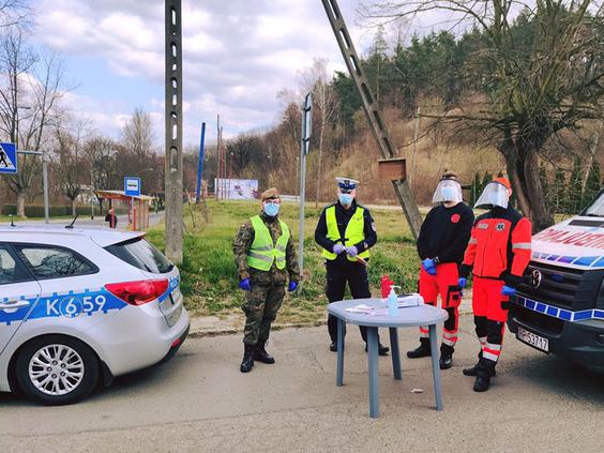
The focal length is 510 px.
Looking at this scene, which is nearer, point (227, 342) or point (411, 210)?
point (227, 342)

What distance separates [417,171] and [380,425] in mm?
52157

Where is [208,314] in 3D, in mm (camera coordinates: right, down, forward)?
(-1405, 1319, 7704)

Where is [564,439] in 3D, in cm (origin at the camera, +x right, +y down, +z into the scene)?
(193, 156, 371)

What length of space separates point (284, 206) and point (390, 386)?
1374 inches

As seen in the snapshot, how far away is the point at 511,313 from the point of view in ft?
16.5

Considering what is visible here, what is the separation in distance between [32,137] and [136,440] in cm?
5577

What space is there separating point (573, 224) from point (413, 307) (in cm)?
212

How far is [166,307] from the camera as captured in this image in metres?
4.90

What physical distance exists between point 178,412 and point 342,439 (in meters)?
1.45

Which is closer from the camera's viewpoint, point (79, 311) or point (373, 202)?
point (79, 311)

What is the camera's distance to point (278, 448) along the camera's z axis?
366 cm

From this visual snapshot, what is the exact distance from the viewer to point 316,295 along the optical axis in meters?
8.85

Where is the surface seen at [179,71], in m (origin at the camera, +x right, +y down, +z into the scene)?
(-2.04, -2.59, 8.55)

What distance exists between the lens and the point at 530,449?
3.56 m

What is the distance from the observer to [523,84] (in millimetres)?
10824

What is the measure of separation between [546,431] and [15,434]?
404cm

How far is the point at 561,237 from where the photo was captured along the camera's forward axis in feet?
16.6

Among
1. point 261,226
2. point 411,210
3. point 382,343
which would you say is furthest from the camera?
point 411,210

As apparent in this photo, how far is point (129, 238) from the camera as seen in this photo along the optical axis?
5.04 m

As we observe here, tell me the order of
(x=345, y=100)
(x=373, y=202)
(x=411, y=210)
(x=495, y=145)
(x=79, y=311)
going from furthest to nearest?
(x=345, y=100) > (x=373, y=202) > (x=495, y=145) > (x=411, y=210) > (x=79, y=311)

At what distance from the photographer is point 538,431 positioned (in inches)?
152

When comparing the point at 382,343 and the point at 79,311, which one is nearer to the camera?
the point at 79,311
